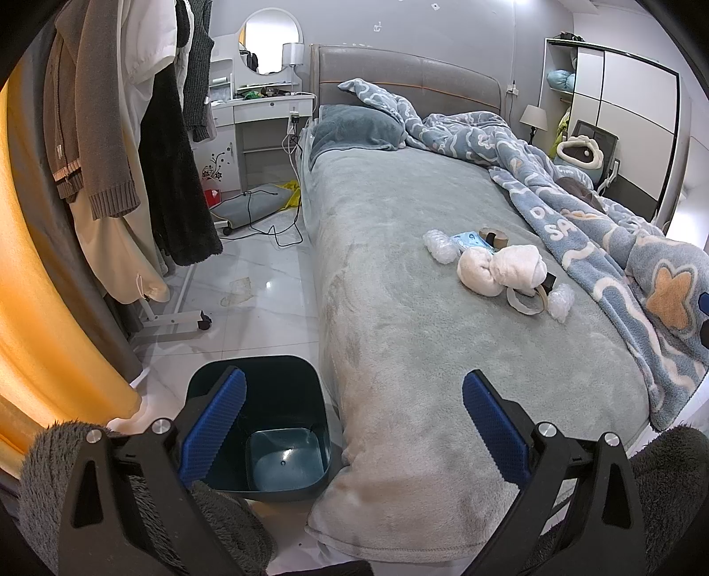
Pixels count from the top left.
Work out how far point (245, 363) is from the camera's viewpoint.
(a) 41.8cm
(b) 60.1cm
a
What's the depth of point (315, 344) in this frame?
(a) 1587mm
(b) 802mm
b
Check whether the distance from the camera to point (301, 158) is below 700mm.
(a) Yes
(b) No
b
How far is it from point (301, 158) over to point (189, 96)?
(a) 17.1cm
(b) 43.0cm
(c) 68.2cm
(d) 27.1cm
c
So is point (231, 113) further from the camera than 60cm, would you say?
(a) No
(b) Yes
b
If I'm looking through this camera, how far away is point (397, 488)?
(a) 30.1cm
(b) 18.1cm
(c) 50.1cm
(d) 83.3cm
b
